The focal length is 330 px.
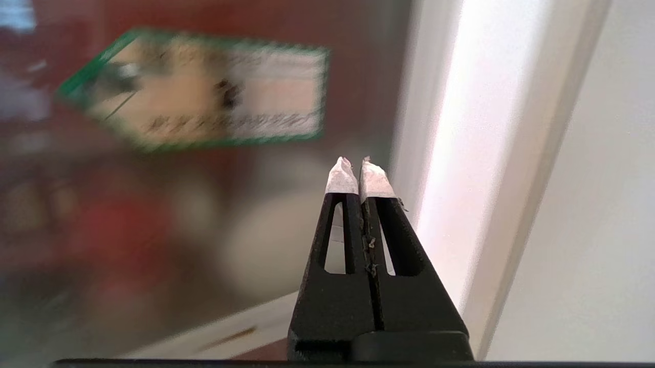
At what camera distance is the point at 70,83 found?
0.310 m

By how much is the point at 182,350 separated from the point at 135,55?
380mm

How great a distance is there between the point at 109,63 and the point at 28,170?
0.427ft

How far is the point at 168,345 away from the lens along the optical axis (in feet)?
1.463

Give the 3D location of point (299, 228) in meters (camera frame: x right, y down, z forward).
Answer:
(-0.042, 0.064, 0.488)

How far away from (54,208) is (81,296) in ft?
0.368

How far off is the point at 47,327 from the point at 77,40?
1.037 feet

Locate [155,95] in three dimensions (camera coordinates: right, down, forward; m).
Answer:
(-0.185, -0.096, 0.352)

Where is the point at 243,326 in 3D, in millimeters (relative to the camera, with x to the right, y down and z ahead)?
(-127, 213, 491)

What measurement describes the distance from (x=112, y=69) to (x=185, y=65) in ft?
0.226

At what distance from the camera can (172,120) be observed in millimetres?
367

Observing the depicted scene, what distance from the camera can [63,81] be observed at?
0.307 m

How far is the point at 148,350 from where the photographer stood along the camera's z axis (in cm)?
42.9

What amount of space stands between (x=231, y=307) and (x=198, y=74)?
1.059 ft

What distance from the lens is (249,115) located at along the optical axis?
0.407 metres

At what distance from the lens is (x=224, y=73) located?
1.243ft

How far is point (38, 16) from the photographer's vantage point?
0.286 metres

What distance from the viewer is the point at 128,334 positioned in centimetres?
41.8
